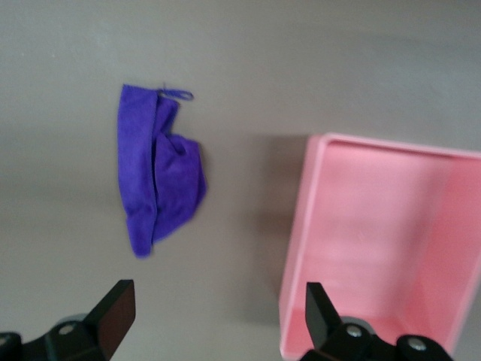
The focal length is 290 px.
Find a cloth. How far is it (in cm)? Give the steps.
Position in the image: (162, 188)
Edges: (144, 89), (171, 232)
Span in the image = √((171 - 144)² + (232 - 89)²) = 146 px
Real span ≈ 21.8 cm
Depth = focal length × real span / span in the image = 290 × 21.8 / 146 = 43.3 cm
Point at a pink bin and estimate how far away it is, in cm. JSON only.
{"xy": [386, 229], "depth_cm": 46.1}
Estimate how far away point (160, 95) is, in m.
0.41
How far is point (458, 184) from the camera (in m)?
0.42
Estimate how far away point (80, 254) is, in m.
0.48
